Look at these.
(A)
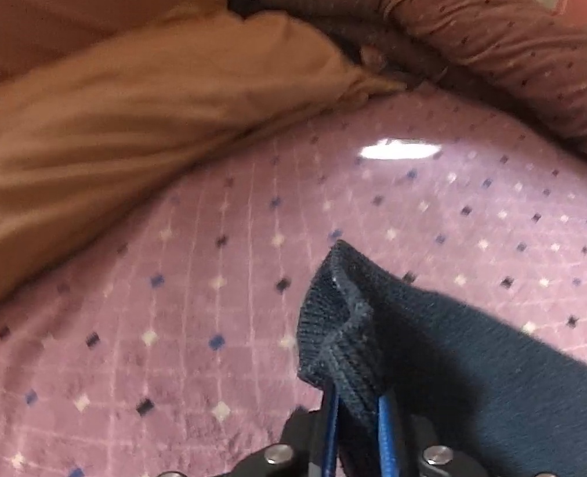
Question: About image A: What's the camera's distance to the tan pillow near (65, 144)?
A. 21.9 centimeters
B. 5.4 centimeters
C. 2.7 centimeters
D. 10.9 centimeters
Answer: A.

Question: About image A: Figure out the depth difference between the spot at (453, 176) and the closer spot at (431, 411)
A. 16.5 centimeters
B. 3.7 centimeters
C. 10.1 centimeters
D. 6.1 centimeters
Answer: A.

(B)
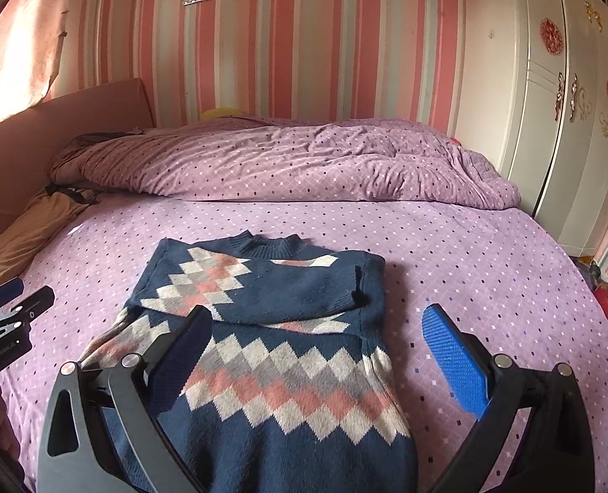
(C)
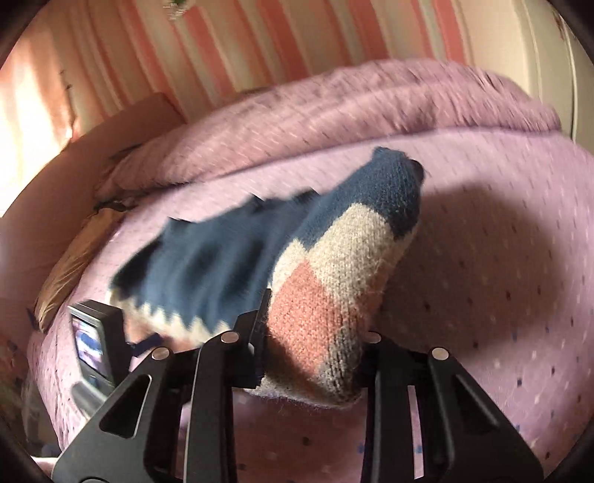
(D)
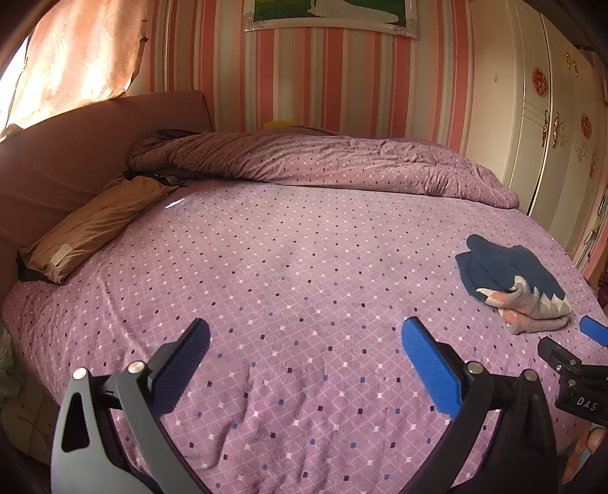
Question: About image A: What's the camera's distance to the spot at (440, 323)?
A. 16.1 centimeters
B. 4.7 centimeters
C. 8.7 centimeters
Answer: A.

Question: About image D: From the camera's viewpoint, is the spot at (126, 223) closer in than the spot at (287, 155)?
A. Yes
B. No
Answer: A.

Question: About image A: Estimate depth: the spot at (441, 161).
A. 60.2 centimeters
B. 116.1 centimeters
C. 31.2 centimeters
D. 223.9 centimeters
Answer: C.

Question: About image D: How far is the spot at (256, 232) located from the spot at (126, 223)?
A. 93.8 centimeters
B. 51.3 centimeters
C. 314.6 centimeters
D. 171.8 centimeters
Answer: B.

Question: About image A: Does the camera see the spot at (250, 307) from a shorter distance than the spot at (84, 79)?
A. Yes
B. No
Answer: A.

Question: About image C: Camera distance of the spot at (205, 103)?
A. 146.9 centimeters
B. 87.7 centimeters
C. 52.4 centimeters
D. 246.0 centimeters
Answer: A.

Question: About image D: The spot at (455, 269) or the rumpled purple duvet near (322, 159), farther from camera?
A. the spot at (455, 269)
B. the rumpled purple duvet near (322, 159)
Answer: B.

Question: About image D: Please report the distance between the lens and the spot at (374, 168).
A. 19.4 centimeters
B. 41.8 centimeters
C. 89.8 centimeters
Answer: C.

